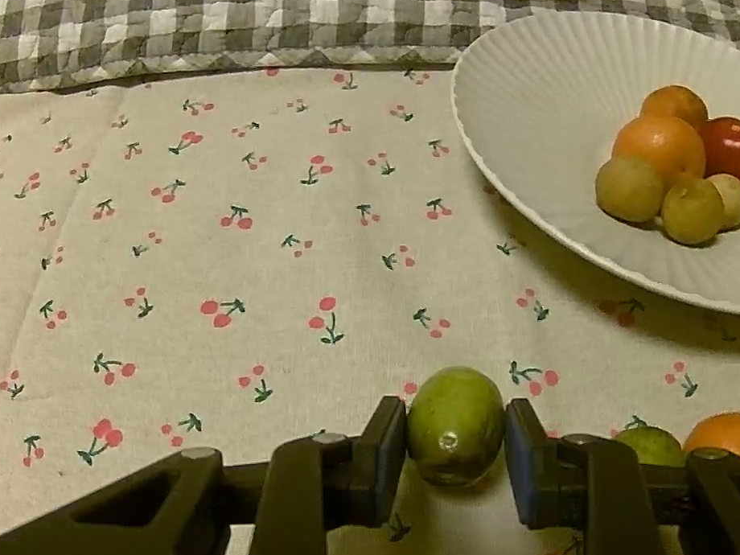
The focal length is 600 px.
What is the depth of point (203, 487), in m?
0.084
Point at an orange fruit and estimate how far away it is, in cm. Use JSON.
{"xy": [667, 142], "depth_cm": 24.1}
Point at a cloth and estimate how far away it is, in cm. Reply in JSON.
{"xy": [224, 262], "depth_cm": 22.4}
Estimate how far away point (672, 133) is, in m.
0.242
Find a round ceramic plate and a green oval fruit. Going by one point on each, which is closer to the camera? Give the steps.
Round ceramic plate: pixel (546, 88), depth ≈ 28.4 cm
Green oval fruit: pixel (457, 411), depth ≈ 14.5 cm
Comparison: 14.5 < 28.4
Closer: green oval fruit
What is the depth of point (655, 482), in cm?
9.4
